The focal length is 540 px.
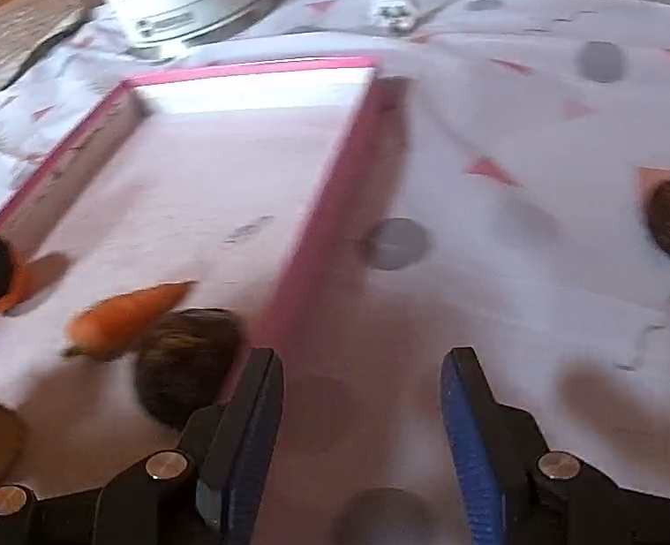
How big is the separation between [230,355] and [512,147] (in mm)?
170

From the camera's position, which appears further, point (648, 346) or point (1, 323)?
point (1, 323)

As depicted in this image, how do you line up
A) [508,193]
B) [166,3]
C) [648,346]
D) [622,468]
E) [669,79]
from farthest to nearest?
[166,3], [669,79], [508,193], [648,346], [622,468]

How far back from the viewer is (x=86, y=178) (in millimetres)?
313

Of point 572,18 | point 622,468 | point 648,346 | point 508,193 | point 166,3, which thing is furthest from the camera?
point 166,3

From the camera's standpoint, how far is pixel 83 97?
40.2 cm

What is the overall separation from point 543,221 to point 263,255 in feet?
0.40

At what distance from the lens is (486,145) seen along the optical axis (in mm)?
258

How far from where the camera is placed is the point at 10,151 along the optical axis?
386 mm

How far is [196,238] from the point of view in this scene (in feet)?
0.83

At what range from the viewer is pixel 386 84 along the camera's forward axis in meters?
0.30

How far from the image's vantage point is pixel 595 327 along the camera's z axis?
7.21 inches

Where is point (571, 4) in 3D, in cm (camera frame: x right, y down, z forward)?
(17.8, -19.8, 34.4)

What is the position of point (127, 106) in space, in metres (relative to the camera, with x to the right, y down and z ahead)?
(-0.144, -0.111, 0.344)

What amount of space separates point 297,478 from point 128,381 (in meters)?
0.08

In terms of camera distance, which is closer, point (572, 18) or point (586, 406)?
point (586, 406)

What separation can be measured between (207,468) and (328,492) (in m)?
0.09

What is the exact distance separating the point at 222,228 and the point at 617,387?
183 mm

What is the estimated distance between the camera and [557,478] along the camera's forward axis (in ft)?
0.24

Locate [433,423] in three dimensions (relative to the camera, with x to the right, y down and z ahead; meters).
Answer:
(0.032, 0.050, 0.173)

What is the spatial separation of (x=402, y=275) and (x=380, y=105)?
0.11 metres

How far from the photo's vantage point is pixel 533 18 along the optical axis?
0.34 meters

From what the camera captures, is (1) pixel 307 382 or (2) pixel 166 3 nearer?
(1) pixel 307 382
